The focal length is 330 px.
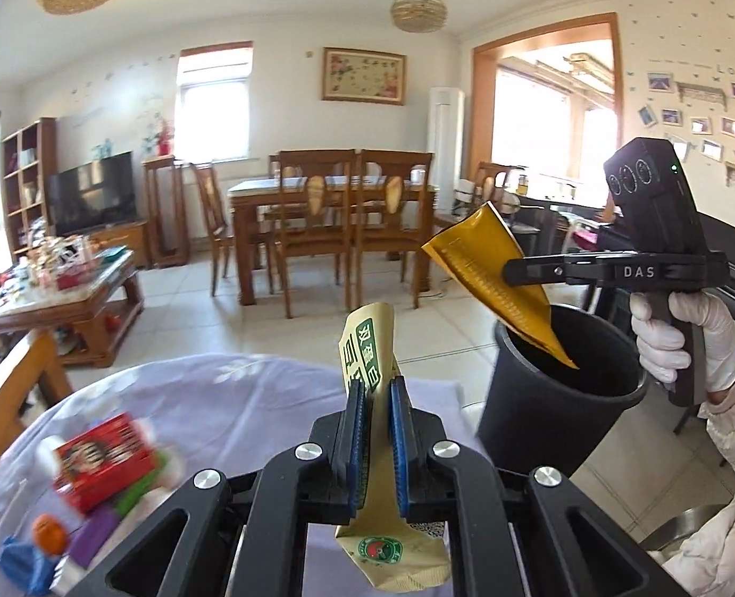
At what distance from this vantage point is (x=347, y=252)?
6.248 ft

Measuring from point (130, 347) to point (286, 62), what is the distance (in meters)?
3.030

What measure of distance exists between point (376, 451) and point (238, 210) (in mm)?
1980

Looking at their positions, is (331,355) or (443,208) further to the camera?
(443,208)

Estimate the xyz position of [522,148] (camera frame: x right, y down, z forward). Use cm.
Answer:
(193.7, -191.5, 351.7)

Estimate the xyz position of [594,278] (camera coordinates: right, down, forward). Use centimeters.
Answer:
(11.6, -1.1, 14.0)

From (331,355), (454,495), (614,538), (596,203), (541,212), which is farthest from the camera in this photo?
(596,203)

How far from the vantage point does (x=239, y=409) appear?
0.286 meters

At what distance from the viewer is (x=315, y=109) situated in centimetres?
302.2

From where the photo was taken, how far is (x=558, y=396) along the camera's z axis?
11.87 inches

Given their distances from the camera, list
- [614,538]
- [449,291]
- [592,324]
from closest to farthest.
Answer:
[614,538], [592,324], [449,291]

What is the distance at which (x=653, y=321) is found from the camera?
0.154m

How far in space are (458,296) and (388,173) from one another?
1032 mm

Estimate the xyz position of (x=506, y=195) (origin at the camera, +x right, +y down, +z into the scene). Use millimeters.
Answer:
(1171, -883, 2533)

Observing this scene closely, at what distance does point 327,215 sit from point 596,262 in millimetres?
1821

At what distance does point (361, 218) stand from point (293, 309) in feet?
2.317

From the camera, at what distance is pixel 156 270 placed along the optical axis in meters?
2.645

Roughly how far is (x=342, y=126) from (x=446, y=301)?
2252mm

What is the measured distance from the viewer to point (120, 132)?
2.420m

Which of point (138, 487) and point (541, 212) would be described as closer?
point (138, 487)

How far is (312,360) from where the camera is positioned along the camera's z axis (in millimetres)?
1553

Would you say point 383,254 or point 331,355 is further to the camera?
point 383,254

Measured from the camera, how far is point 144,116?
2460mm
